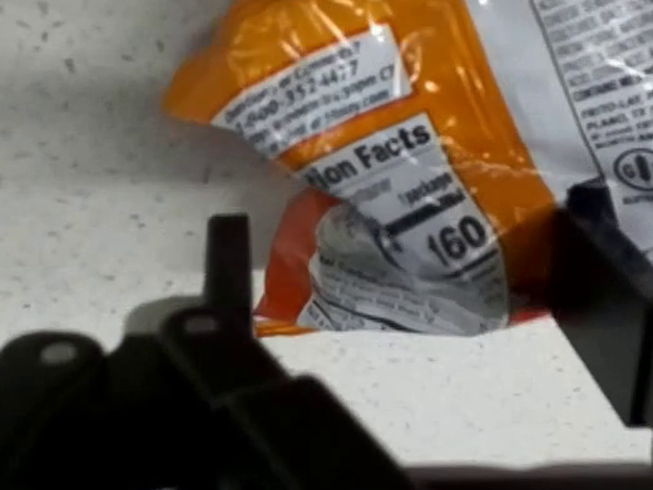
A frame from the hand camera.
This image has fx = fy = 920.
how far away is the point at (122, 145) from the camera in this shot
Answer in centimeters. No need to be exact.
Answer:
Close to 22 centimeters.
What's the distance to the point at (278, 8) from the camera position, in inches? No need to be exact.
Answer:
It's about 6 inches away.
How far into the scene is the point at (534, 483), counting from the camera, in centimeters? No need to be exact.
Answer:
10 centimeters from the camera.
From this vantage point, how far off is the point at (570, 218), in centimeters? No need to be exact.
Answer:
Close to 16 centimeters.
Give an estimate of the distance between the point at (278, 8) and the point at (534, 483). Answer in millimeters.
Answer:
Just about 91 millimeters.
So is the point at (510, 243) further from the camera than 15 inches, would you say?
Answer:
No.
